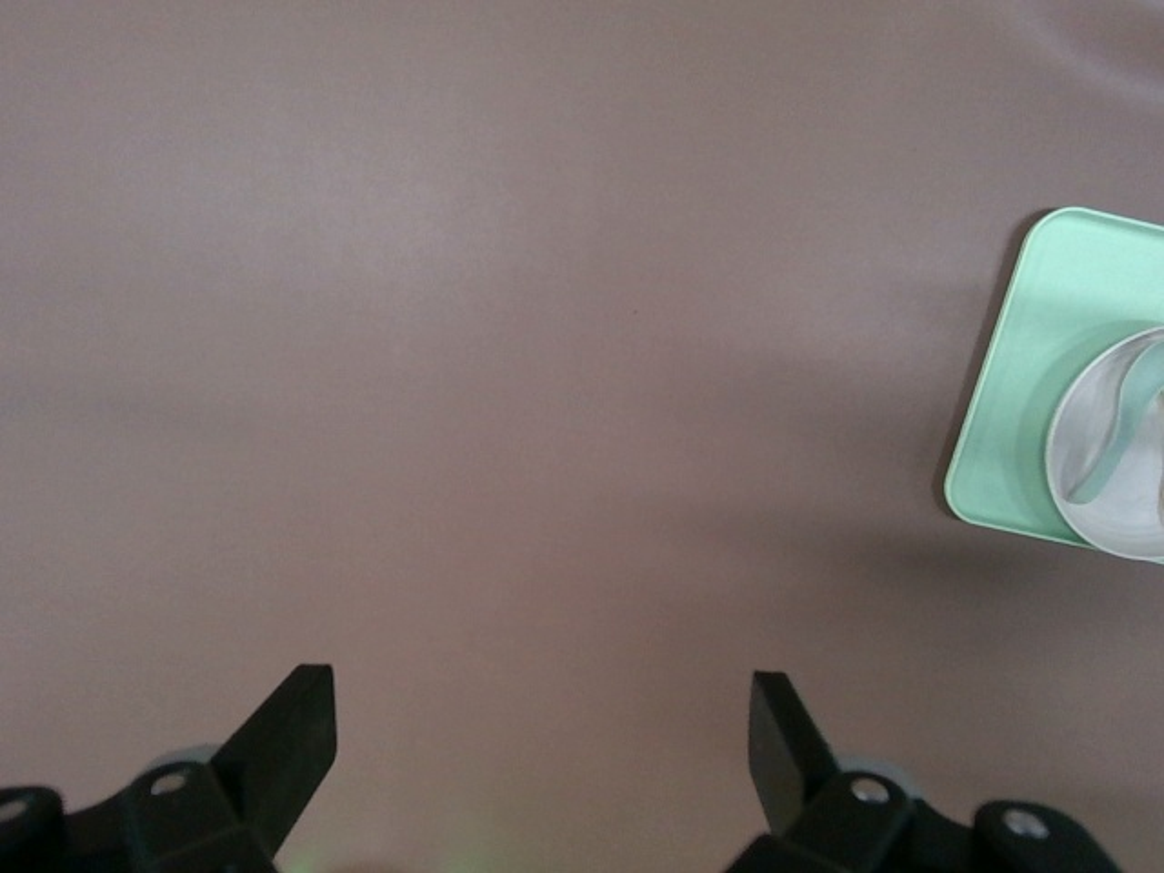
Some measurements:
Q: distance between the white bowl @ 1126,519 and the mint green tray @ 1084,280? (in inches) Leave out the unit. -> 8.1
